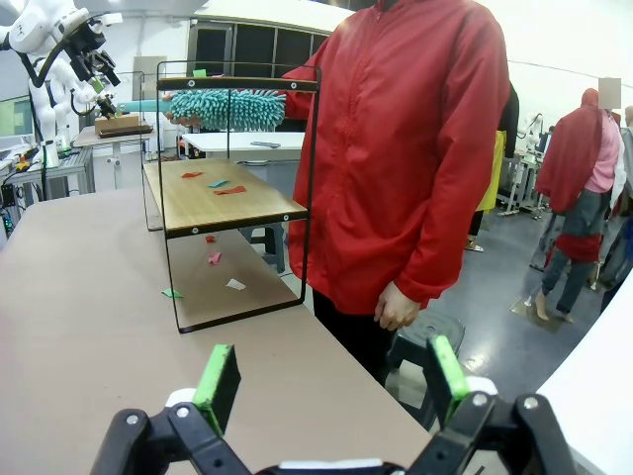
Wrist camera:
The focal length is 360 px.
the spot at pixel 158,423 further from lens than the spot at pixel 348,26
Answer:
no
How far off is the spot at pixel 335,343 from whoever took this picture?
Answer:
49.7 cm
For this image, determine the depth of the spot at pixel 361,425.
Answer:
36.8 cm
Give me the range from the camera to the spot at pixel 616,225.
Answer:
220.5 cm
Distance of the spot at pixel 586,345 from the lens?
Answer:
50.2 cm
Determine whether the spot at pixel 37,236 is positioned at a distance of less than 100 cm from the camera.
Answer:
yes
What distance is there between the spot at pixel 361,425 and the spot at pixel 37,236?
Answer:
86.1 cm
